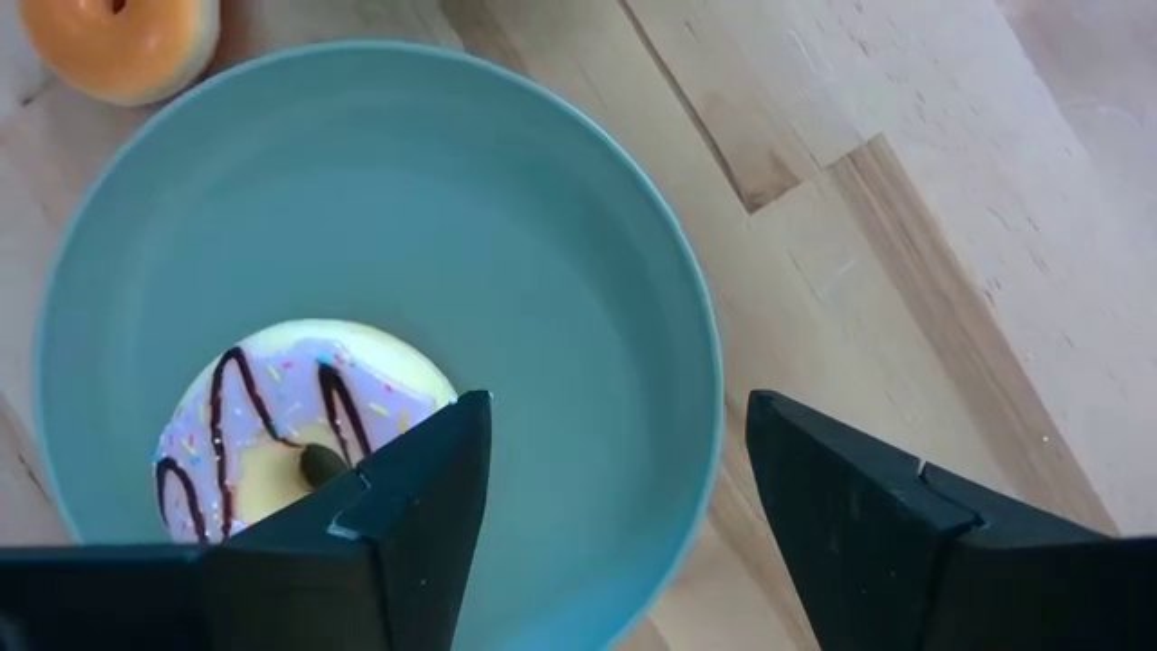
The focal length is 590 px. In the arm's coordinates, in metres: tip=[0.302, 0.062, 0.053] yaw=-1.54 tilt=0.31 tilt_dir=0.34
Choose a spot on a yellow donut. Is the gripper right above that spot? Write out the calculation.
Yellow donut: pixel (127, 47)
Where the gripper would land: (633, 378)
Gap right in the image ≈ -0.134 m
Gap up in the image ≈ 0.089 m
Image right, in the arm's axes = (cos(yaw), sin(yaw)) = (cos(-1.54), sin(-1.54)) = (0.031, -1.000)
Image up, in the arm's axes = (-sin(yaw), cos(yaw)) = (1.000, 0.031)
Move = gap right × image right + gap up × image up = -0.134 × (0.031, -1.000) + 0.089 × (1.000, 0.031) = (0.085, 0.137) m
Target = tip + move = (0.302, 0.062) + (0.085, 0.137) = (0.387, 0.199) m
Distance to move = √(0.085² + 0.137²) = 0.161 m
Lined up (within 0.02 m)? 0.161 ≥ 0.02, so no
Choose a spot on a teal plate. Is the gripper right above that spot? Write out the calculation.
Teal plate: pixel (367, 183)
Where the gripper would land: (633, 378)
Gap right in the image ≈ -0.077 m
Gap up in the image ≈ 0.056 m
Image right, in the arm's axes = (cos(yaw), sin(yaw)) = (cos(-1.54), sin(-1.54)) = (0.031, -1.000)
Image up, in the arm's axes = (-sin(yaw), cos(yaw)) = (1.000, 0.031)
Move = gap right × image right + gap up × image up = -0.077 × (0.031, -1.000) + 0.056 × (1.000, 0.031) = (0.054, 0.079) m
Target = tip + move = (0.302, 0.062) + (0.054, 0.079) = (0.356, 0.141) m
Distance to move = √(0.054² + 0.079²) = 0.096 m
Lined up (within 0.02 m)? 0.096 ≥ 0.02, so no
